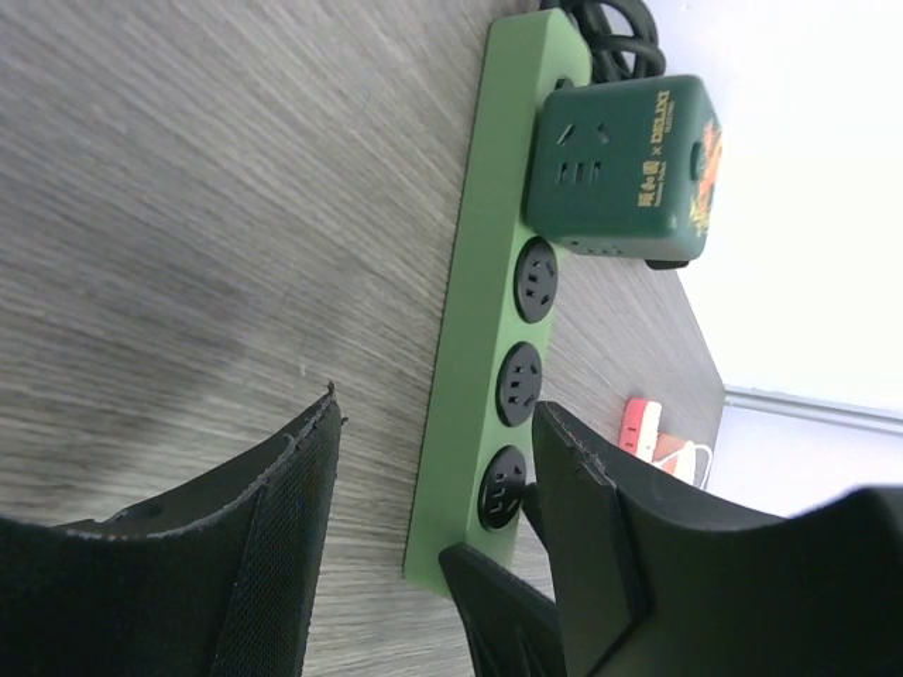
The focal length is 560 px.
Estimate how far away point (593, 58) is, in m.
0.283
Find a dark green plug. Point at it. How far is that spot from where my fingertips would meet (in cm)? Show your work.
Where the fingertips would meet: pixel (440, 409), depth ~ 14.9 cm
Dark green plug: pixel (628, 151), depth ~ 19.3 cm
Forward = object depth - fingertip depth = 19.3 - 14.9 = 4.4 cm
Right of the fingertips ~ 6.5 cm
Down from the fingertips ~ -8.5 cm
Total distance = sqrt(forward**2 + right**2 + down**2) = sqrt(4.4**2 + 6.5**2 + (-8.5)**2) = 11.6 cm
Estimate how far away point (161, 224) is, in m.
0.136
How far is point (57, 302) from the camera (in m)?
0.120
